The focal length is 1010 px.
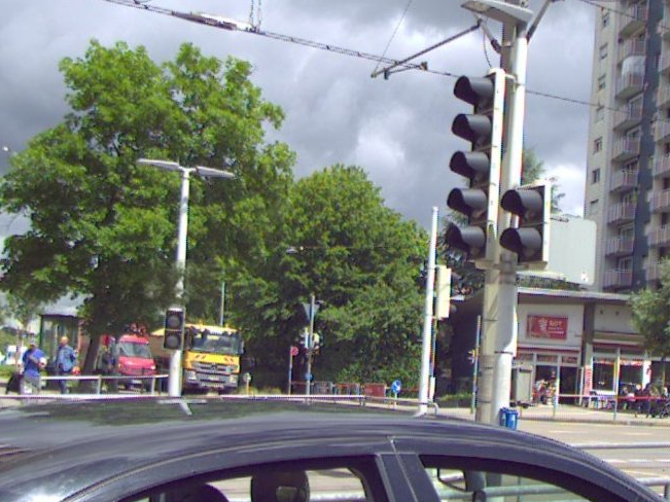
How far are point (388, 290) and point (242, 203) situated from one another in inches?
1193

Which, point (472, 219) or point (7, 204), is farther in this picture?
point (7, 204)

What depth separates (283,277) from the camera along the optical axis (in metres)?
64.9

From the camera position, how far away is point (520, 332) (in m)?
59.2

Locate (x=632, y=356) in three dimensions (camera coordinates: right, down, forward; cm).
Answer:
(1730, 592, 5878)

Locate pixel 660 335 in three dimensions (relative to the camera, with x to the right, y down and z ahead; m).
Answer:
(15.94, 4.03, 49.62)

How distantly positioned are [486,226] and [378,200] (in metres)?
58.6

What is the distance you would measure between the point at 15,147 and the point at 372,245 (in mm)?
36004

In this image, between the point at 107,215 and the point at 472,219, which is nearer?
the point at 472,219

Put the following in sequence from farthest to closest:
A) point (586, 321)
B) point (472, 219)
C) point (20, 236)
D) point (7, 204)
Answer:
point (586, 321), point (20, 236), point (7, 204), point (472, 219)

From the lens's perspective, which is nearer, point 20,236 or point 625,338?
point 20,236

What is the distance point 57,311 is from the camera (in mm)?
30720

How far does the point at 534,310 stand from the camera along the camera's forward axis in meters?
59.2

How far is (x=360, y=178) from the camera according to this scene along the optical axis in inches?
2583

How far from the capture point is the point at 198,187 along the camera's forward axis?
3017 cm

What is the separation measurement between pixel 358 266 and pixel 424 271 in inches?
1757

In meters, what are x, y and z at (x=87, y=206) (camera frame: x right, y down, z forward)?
(-7.21, -1.20, 29.88)

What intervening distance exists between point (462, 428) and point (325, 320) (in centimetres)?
5923

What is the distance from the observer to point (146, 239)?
2833 centimetres

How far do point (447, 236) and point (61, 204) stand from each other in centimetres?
2384

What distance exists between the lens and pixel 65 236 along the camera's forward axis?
33.7 meters

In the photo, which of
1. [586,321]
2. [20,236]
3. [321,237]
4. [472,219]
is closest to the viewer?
[472,219]

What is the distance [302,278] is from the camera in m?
62.2
